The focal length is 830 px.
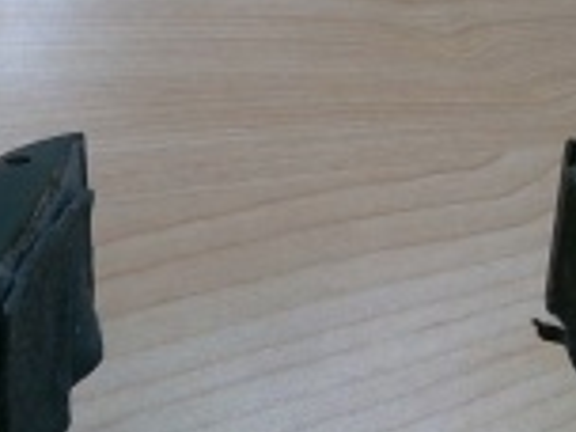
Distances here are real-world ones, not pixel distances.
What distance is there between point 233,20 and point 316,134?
0.04 metres

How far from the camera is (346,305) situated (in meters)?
0.17

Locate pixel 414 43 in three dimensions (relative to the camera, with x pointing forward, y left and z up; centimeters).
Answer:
(24.2, -3.7, 5.1)

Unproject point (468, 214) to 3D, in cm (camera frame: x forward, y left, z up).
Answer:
(19.9, -4.3, 0.1)

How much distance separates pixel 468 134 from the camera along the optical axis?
22.1 centimetres

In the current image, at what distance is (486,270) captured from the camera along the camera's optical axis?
188 millimetres

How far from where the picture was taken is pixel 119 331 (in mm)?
144

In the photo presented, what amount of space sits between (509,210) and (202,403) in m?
0.10

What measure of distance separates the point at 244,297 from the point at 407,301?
0.04 m

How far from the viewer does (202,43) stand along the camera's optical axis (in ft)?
0.68

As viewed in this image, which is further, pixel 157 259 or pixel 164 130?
pixel 164 130

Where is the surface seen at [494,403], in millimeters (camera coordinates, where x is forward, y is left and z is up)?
(164, -40, -36)

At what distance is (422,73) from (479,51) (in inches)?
1.13

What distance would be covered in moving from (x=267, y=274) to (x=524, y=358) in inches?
2.24

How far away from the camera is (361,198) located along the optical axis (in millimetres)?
189

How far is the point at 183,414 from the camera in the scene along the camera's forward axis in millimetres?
138

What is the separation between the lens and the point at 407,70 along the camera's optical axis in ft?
0.76

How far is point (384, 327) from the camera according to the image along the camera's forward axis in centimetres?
16.7

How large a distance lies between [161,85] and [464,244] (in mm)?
79
